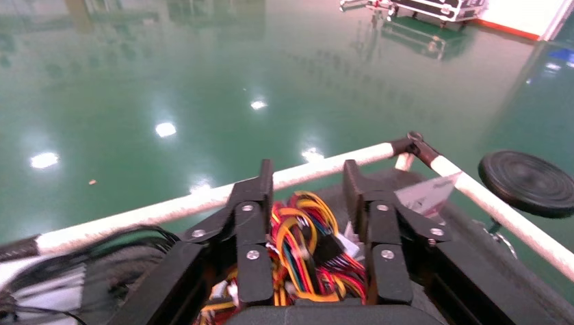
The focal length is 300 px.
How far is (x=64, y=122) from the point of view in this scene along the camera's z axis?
6.495 ft

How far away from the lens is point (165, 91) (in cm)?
240.3

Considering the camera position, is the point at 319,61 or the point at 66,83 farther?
the point at 319,61

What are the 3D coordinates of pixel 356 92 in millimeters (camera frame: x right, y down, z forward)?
(622, -621, 2659)

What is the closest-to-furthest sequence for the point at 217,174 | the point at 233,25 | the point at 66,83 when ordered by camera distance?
the point at 217,174 < the point at 66,83 < the point at 233,25

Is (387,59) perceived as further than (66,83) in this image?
Yes

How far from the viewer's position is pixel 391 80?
9.577 ft

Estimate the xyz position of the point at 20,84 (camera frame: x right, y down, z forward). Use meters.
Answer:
(-2.042, -0.597, 2.283)

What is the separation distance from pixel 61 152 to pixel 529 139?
3300mm

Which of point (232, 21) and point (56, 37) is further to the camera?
point (232, 21)

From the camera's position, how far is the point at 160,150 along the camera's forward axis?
1.85 meters

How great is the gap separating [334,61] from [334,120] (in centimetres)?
114.8

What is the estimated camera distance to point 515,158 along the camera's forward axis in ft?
3.57

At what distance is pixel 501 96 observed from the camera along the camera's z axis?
9.426 feet

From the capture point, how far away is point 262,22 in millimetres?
3929

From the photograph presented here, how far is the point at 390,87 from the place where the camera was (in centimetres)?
279.6

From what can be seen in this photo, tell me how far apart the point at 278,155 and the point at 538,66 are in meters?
3.70

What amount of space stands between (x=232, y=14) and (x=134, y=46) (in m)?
1.63

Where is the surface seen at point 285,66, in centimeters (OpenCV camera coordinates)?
(-1.2, -95.7, 296.9)

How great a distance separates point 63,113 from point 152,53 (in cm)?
116.5

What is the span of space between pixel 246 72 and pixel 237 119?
777 millimetres

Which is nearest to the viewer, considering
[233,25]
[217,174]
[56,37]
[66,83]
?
[217,174]

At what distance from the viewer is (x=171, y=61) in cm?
281.1
